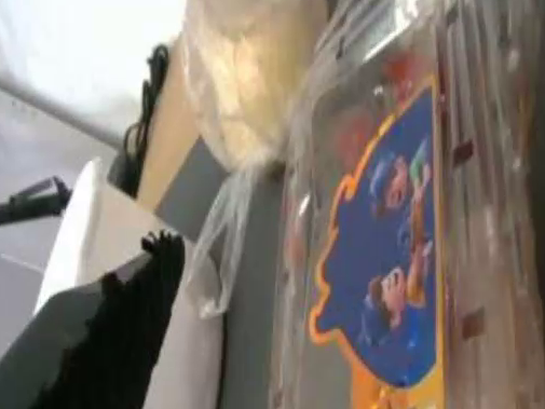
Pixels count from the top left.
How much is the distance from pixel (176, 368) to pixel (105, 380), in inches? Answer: ~8.2 inches
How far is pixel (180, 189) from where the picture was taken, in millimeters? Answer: ~538 millimeters
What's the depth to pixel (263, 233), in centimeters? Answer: ~31.3 centimeters
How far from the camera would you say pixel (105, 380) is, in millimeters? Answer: ~94 millimeters
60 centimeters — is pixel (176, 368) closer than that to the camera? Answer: yes
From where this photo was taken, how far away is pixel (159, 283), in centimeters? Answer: ~11.8 centimeters
